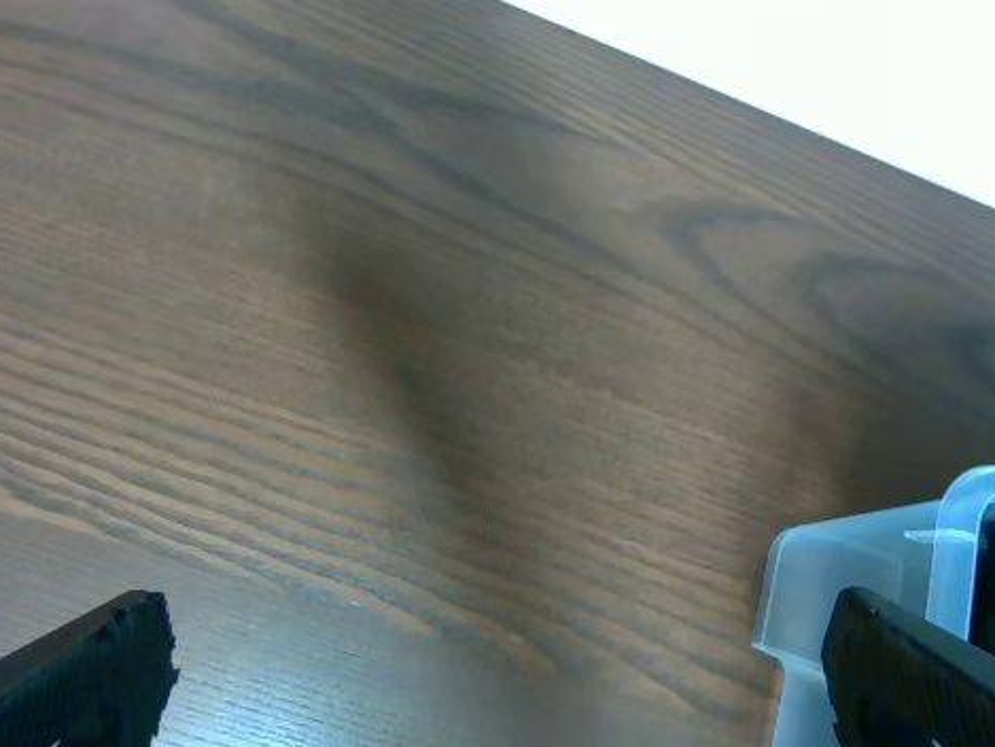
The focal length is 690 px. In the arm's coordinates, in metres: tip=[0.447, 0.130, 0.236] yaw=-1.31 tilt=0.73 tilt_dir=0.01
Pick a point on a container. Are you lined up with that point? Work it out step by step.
Container: at (934, 537)
Where the gripper would land if it went straight down: (372, 576)
Offset right in the image ≈ 0.188 m
Offset up in the image ≈ 0.017 m
Image right, in the arm's axes = (cos(yaw), sin(yaw)) = (cos(-1.31), sin(-1.31)) = (0.258, -0.966)
Image up, in the arm's axes = (-sin(yaw), cos(yaw)) = (0.966, 0.258)
Move = offset right * image right + offset up * image up = 0.188 * (0.258, -0.966) + 0.017 * (0.966, 0.258) = (0.065, -0.177) m
New position = tip + move = (0.447, 0.130) + (0.065, -0.177) = (0.512, -0.047) m
Distance to move = sqrt(0.065^2 + (-0.177)^2) = 0.189 m
Lined up (within 0.02 m)? 0.189 >= 0.02, so no
